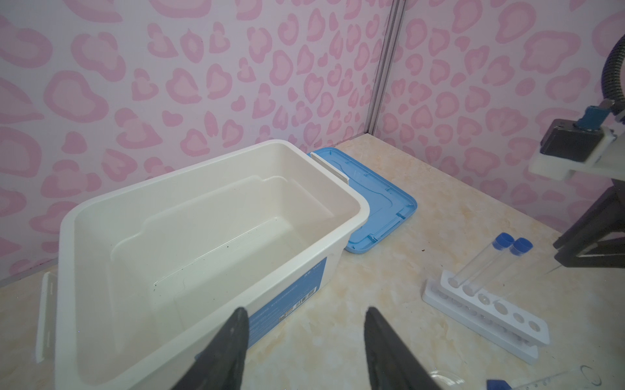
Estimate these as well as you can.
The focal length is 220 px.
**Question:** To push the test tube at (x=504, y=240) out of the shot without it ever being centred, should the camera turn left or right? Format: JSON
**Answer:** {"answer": "left"}

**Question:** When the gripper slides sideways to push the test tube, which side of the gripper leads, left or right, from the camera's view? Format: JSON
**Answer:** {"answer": "right"}

